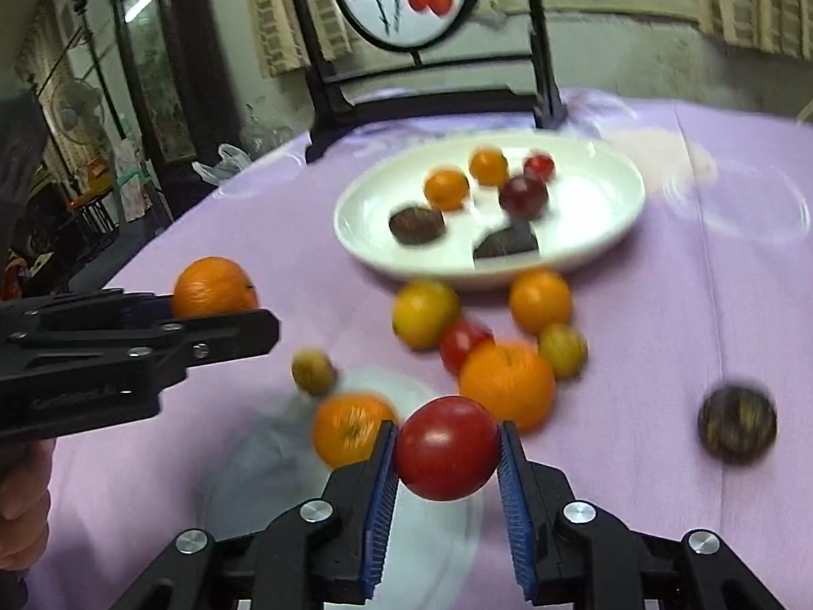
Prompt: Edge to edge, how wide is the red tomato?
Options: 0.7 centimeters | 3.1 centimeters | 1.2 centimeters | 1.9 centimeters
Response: 3.1 centimeters

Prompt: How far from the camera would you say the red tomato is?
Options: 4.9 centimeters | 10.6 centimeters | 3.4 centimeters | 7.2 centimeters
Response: 10.6 centimeters

